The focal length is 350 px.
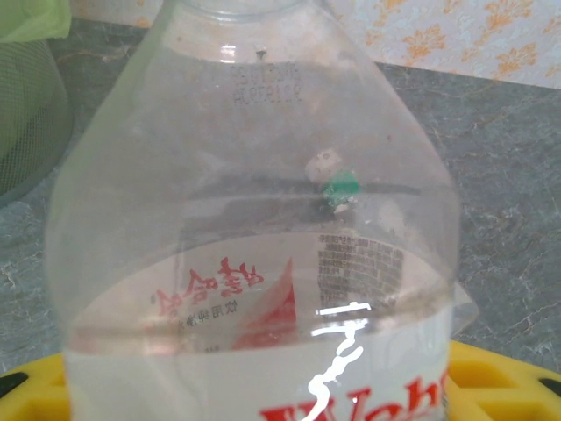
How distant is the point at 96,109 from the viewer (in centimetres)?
36.1

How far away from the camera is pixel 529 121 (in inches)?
19.30

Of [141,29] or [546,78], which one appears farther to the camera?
[546,78]

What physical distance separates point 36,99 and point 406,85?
1.394 ft

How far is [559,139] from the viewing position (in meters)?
0.490

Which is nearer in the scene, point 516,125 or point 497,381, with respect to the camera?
point 497,381

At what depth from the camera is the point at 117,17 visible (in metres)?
0.405

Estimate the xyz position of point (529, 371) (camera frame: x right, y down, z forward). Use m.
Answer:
(0.049, 0.031, 0.065)

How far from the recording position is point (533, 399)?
57 millimetres

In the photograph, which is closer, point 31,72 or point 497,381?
point 497,381

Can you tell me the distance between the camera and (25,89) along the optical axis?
0.854 ft

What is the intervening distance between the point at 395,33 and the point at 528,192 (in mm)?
266

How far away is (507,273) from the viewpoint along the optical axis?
15.38 inches

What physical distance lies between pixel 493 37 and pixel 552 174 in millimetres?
200

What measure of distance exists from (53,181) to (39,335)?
0.138 m

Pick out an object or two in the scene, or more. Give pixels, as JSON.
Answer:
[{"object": "clear bottle", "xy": [255, 174]}]

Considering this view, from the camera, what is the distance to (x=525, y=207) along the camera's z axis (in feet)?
1.414

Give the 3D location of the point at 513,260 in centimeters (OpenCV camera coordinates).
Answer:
(27.7, 5.7, 39.9)
